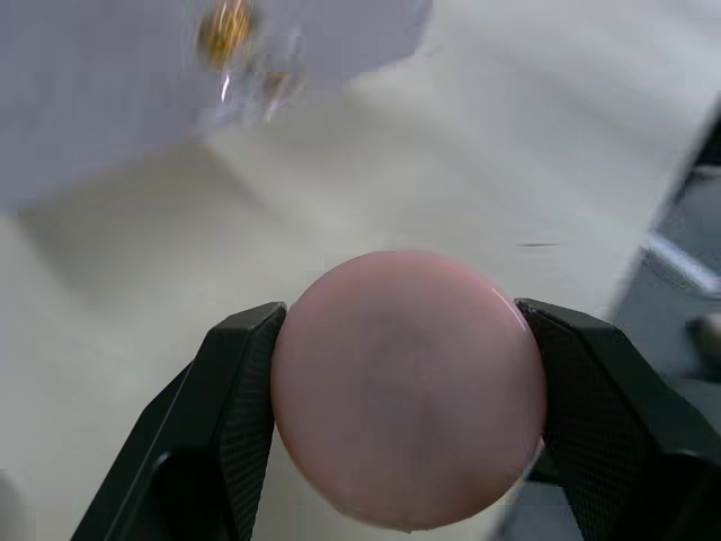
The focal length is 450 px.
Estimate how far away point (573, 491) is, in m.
0.07
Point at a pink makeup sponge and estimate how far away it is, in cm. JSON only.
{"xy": [409, 382], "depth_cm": 7.6}
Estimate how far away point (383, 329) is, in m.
0.08
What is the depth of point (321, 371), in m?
0.08
